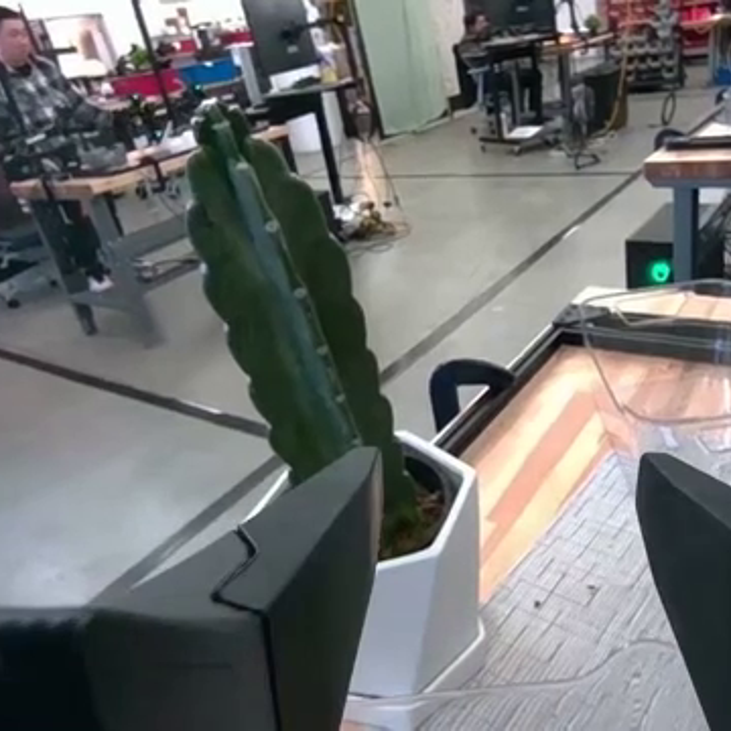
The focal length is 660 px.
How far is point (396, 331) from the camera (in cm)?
311.4
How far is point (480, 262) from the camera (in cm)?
380.1
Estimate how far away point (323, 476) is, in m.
0.092
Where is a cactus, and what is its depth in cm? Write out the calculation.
Pixel: (281, 295)
Endpoints: (236, 359), (359, 306)
Span in the image = sqrt((359 - 236)^2 + (359 - 306)^2) = 134 px
True span ≈ 6.6 cm
Distance from the camera = focal length * true span / span in the image = 660 * 6.6 / 134 = 32.5 cm
